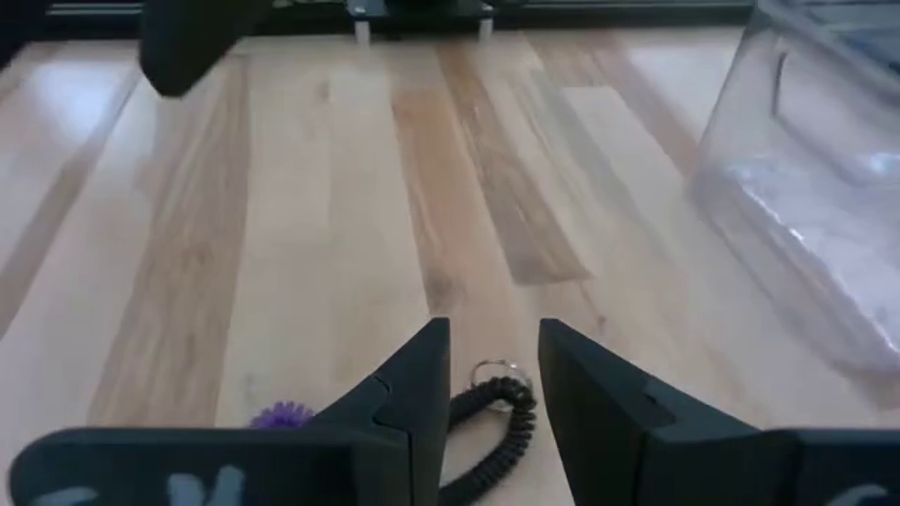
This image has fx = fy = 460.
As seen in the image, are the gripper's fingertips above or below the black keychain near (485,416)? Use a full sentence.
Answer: The gripper's fingertips appear above the black keychain near (485,416) in the image.
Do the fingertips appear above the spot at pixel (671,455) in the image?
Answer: Yes.
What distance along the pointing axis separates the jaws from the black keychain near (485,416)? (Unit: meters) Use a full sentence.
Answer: The fingertips would draw even with the black keychain near (485,416) after a forward move of 0.049 meters.
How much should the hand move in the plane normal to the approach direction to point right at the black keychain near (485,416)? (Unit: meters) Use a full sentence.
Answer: The sideways and vertical offset from the gripper's axis to the black keychain near (485,416) is 0.002 meters to the right and 0.066 meters down.
